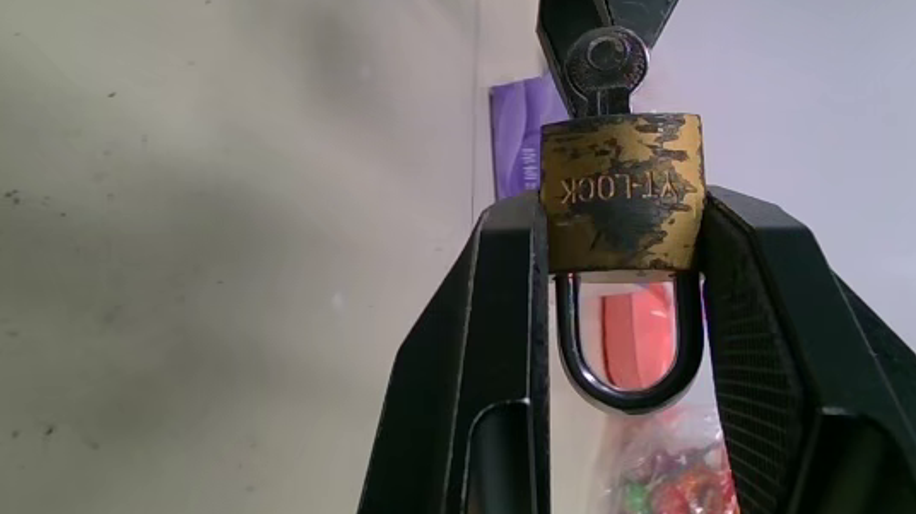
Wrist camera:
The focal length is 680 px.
If rows were numbered upward starting from the bottom edge, which of the brass padlock or the key seen at (607,67) would be in a lower-numbered row?
The brass padlock.
In a Cartesian frame with y pointing up over the image, would subtracting the y of the brass padlock from the y of the key seen at (607,67) give a positive or negative number?
Positive.
